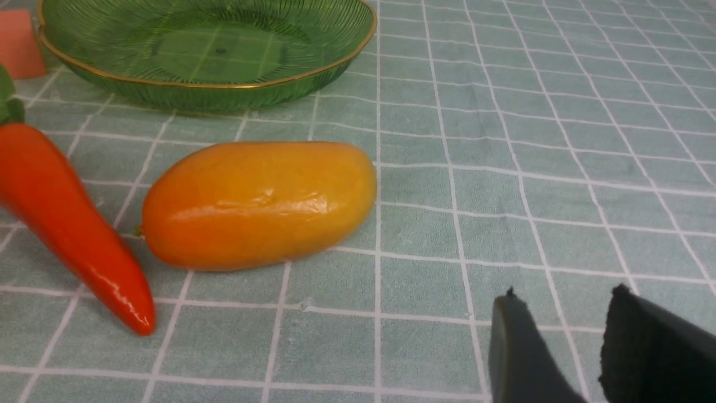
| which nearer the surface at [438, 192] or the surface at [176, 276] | the surface at [176, 276] |
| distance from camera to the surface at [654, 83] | 46.1 centimetres |
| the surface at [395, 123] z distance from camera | 37.8 centimetres |
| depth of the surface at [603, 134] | 39.1 centimetres |
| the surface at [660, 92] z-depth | 44.9 centimetres |
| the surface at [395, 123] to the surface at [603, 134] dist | 16.1 centimetres |
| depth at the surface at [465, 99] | 41.3 centimetres |
